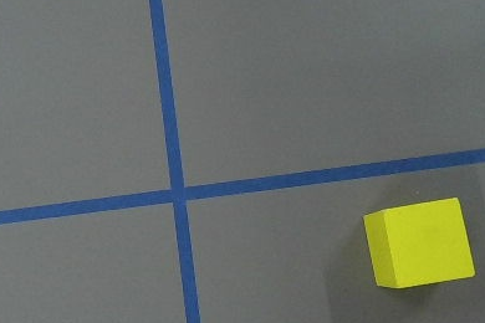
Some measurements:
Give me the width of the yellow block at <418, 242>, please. 6 centimetres
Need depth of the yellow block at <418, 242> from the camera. 37 centimetres
